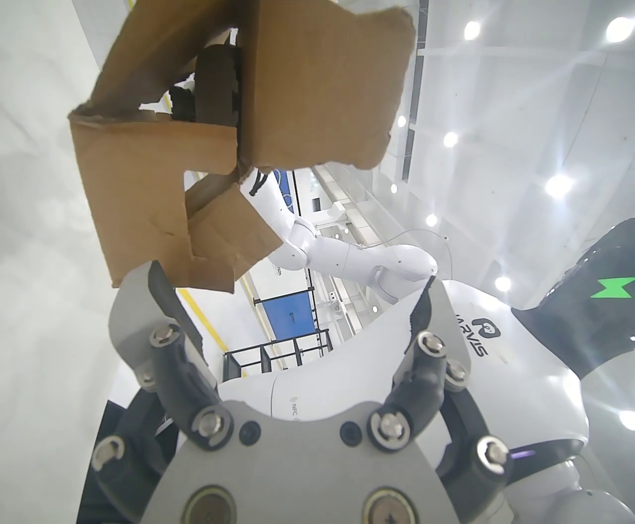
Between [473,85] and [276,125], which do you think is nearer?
[276,125]

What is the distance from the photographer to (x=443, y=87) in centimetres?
362.2

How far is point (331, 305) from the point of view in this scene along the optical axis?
218.91 inches

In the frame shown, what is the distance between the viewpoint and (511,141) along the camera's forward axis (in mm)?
2984

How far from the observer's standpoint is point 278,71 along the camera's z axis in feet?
0.24

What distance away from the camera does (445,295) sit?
10.5 cm

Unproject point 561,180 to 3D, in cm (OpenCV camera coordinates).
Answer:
(311.5, -103.4, 261.5)

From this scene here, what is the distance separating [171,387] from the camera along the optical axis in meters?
0.06

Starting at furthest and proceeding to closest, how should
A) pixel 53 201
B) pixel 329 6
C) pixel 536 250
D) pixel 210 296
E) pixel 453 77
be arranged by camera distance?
pixel 453 77 > pixel 536 250 > pixel 210 296 > pixel 53 201 > pixel 329 6

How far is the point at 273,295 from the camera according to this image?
3.94 metres

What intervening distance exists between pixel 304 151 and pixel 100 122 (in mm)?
76

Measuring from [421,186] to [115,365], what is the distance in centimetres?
531.7

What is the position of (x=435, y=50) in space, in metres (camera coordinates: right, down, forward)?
(2.114, -3.442, 3.533)

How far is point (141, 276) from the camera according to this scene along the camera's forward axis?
0.09 metres

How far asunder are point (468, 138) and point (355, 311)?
12.478ft

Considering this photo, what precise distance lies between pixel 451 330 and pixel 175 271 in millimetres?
127

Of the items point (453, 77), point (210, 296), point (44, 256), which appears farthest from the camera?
point (453, 77)

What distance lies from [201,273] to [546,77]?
427.0 centimetres

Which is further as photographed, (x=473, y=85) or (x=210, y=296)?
(x=473, y=85)

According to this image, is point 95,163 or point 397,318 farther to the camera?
point 397,318

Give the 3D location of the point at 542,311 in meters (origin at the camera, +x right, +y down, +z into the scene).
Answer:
(0.390, 0.074, 0.361)

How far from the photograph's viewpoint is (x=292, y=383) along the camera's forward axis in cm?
40.5

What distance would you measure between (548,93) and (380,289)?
12.656ft
